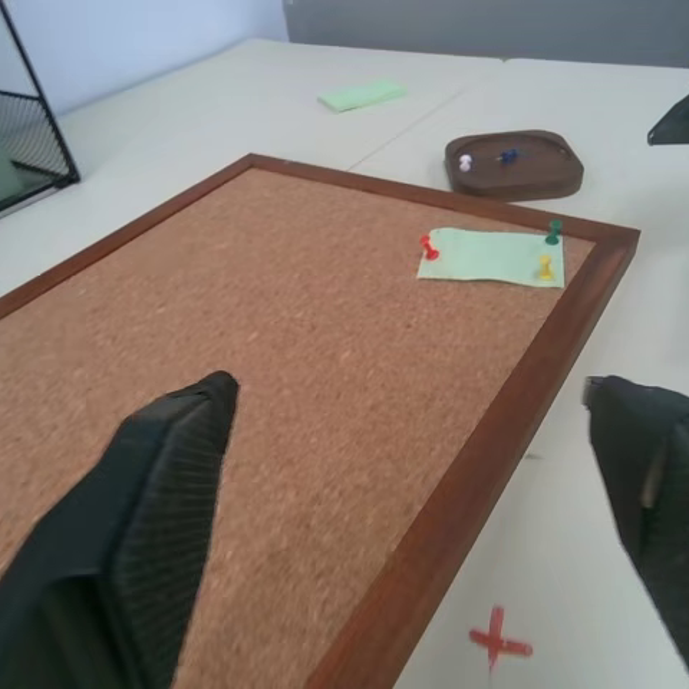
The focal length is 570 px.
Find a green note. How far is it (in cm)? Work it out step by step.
Location: (507, 257)
Opposite edges: (439, 253), (562, 262)
Size in pixels = √((562 − 439)² + (262 − 253)²) = 123 px
True size ≈ 6.5 cm
Distance = focal length × true size ÷ size in pixels = 570 × 6.5 ÷ 123 = 30.1 cm
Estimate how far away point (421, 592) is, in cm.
17.0
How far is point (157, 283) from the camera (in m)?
0.319
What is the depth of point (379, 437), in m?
0.219
